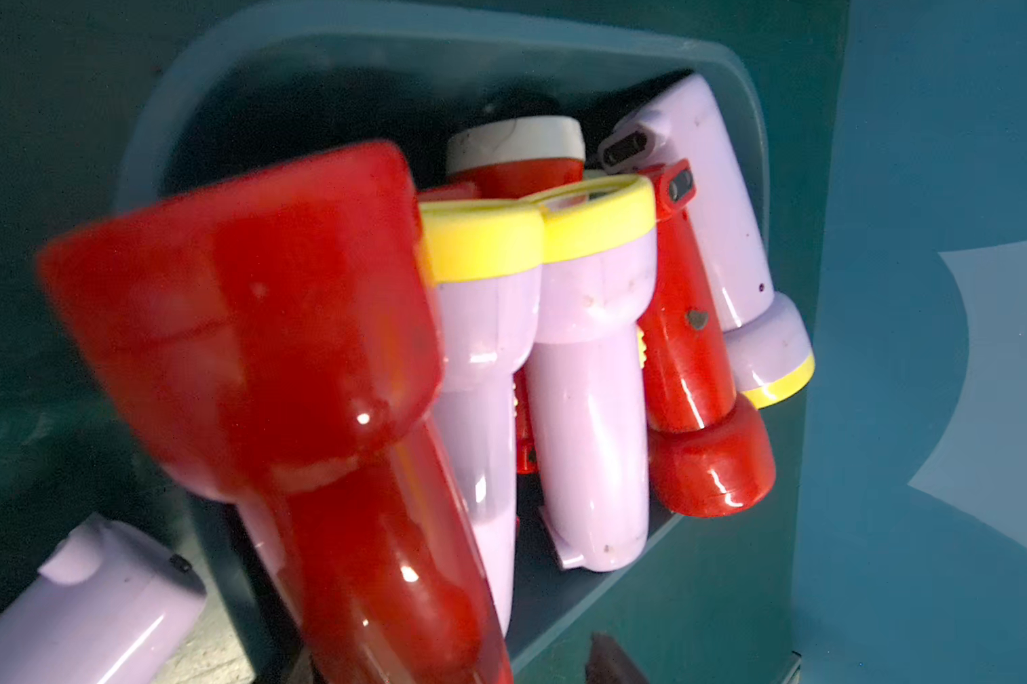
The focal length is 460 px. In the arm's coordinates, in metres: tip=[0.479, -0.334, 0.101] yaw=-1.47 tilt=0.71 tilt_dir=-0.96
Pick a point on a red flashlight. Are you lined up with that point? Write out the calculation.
Red flashlight: pixel (296, 369)
Spot straight below the gripper: (447, 630)
Error right in the picture ≈ -0.032 m
Error up in the picture ≈ 0.054 m
Picture right, in the arm's axes = (cos(yaw), sin(yaw)) = (cos(-1.47), sin(-1.47)) = (0.101, -0.995)
Picture up, in the arm's axes = (-sin(yaw), cos(yaw)) = (0.995, 0.101)
Move = error right · picture right + error up · picture up = -0.032 · (0.101, -0.995) + 0.054 · (0.995, 0.101) = (0.050, 0.037) m
New position = tip + move = (0.479, -0.334) + (0.050, 0.037) = (0.529, -0.297) m
Length of the move = √(0.050² + 0.037²) = 0.062 m
Lined up (within 0.02 m)? 0.062 ≥ 0.02, so no
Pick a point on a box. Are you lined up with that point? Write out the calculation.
Box: pixel (749, 109)
Spot straight below the gripper: (447, 630)
Error right in the picture ≈ 0.155 m
Error up in the picture ≈ 0.133 m
Picture right, in the arm's axes = (cos(yaw), sin(yaw)) = (cos(-1.47), sin(-1.47)) = (0.101, -0.995)
Picture up, in the arm's axes = (-sin(yaw), cos(yaw)) = (0.995, 0.101)
Move = error right · picture right + error up · picture up = 0.155 · (0.101, -0.995) + 0.133 · (0.995, 0.101) = (0.148, -0.141) m
New position = tip + move = (0.479, -0.334) + (0.148, -0.141) = (0.627, -0.475) m
Length of the move = √(0.148² + (-0.141)²) = 0.204 m
Lined up (within 0.02 m)? 0.204 ≥ 0.02, so no
